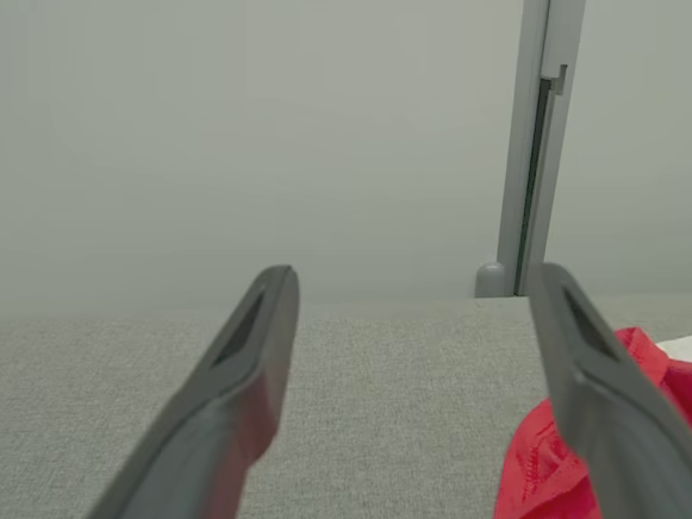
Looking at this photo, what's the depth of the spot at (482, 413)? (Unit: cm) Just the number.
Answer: 32.3
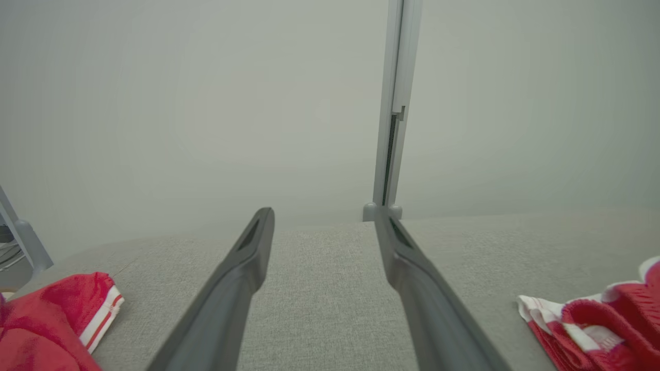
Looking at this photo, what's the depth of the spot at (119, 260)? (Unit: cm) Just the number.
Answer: 32.5
